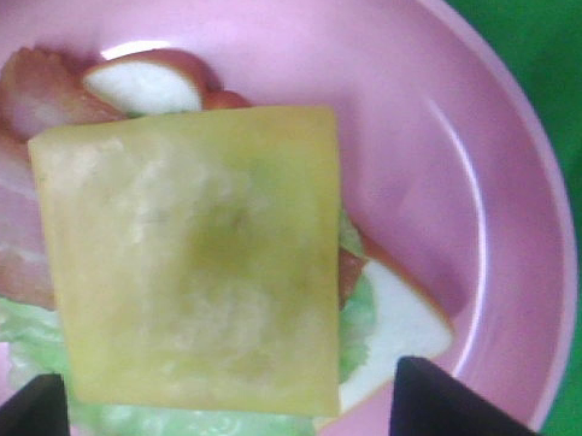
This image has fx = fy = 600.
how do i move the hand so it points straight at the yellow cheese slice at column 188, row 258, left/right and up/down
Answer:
7 millimetres left, then 14 millimetres up
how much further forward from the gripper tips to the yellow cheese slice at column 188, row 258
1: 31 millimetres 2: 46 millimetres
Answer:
2
